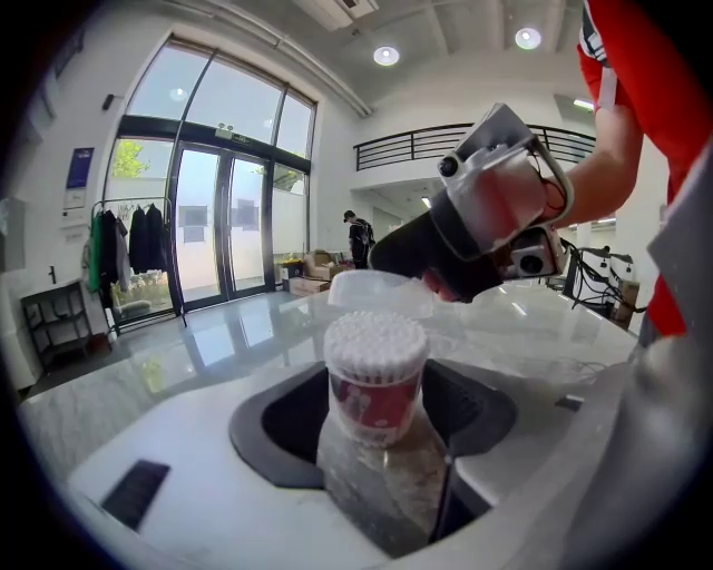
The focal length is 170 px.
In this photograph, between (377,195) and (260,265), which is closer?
(260,265)

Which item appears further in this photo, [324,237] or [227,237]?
[324,237]

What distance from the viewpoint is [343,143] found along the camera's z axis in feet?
10.553

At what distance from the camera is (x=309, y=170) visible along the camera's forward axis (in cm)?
289.8

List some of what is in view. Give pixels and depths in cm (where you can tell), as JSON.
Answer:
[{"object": "railed balcony", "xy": [446, 144], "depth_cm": 263.7}, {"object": "clear lid", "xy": [373, 293]}, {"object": "cotton swab container", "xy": [377, 379]}, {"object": "red label", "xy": [373, 402]}]

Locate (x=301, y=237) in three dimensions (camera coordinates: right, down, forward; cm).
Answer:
(-126.0, -85.3, 311.1)

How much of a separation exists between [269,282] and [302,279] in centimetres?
64.2

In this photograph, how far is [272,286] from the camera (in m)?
2.704

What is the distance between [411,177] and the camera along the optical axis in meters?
3.079

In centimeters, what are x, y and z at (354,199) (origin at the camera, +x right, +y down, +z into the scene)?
(-28.0, -203.9, 396.3)

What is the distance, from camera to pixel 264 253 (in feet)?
8.179

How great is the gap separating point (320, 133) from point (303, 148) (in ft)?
1.541

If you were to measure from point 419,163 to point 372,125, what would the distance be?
1.748m

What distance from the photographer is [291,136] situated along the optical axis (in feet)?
7.934

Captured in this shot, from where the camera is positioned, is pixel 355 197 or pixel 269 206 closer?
pixel 269 206

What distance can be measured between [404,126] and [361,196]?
6.579ft

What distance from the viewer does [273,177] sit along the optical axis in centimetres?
237.8

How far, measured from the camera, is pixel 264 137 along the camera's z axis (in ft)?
6.676
